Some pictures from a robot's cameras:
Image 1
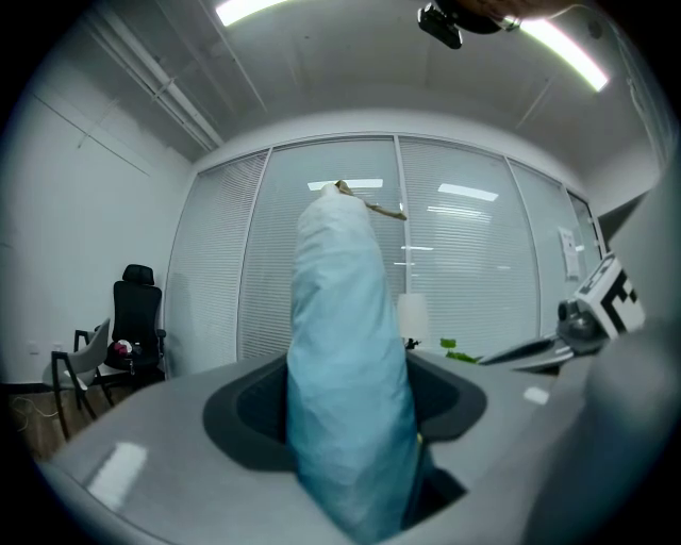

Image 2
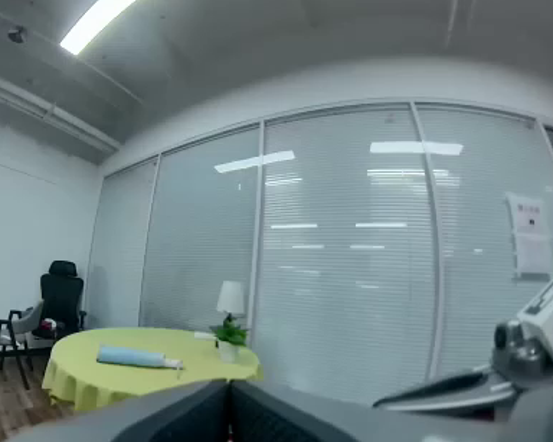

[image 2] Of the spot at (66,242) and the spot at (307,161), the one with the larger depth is the spot at (66,242).
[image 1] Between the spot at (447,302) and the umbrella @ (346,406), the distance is 96.8 cm.
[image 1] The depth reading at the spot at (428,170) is 98.4 cm.
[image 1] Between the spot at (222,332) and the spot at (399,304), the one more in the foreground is the spot at (399,304).
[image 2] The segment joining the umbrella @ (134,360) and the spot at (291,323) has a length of 89.7 cm.
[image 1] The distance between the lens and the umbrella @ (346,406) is 6.7 cm.
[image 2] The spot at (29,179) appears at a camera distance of 152.6 cm.
